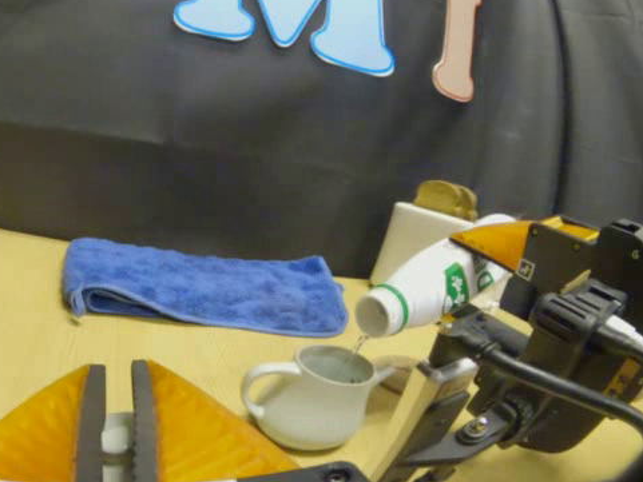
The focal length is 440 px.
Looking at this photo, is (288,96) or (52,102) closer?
(52,102)

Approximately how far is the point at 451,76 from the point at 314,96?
0.36m

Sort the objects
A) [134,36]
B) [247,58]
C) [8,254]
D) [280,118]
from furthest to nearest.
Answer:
[280,118], [247,58], [134,36], [8,254]

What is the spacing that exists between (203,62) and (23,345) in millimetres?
523

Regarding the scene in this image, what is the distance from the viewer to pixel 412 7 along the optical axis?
756 millimetres

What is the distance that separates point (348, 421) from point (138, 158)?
1.690ft

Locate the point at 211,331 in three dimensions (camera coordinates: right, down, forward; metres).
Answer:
(-0.116, 0.116, 0.465)

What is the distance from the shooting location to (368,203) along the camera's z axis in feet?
2.67

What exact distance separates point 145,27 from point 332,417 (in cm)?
61.9

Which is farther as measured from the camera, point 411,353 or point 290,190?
point 290,190

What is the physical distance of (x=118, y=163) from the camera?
58.1 centimetres

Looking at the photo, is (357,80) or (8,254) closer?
(8,254)

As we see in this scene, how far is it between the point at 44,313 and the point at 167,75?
432mm

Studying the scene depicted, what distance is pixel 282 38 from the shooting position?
2.106 feet

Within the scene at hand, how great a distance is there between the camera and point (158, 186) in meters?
0.62

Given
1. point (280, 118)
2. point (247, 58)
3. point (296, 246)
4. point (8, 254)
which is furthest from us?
point (296, 246)

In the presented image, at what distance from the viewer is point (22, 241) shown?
1.719 feet

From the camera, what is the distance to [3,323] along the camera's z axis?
0.31 m

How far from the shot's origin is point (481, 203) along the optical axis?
3.218ft

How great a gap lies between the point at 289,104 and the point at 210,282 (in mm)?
357

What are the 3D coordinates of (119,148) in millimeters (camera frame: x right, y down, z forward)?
(-295, -156, 574)

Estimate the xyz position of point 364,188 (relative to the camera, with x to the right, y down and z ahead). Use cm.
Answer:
(8.2, -10.4, 80.0)

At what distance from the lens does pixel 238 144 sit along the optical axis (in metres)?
0.66
